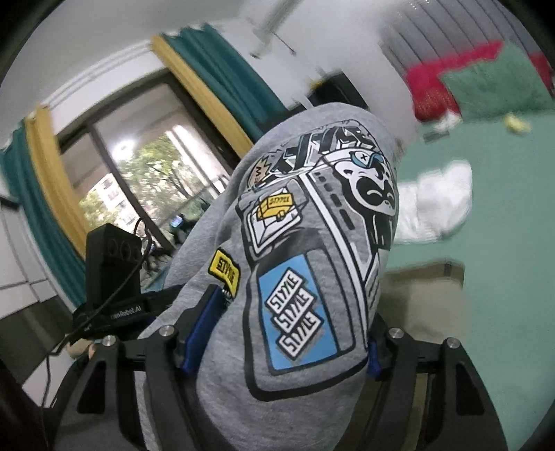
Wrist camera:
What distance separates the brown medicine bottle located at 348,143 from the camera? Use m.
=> no brown medicine bottle in view
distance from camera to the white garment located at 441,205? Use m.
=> 0.372 m
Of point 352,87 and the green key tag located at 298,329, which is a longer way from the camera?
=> green key tag not found
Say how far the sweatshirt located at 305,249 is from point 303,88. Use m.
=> 2.611 m
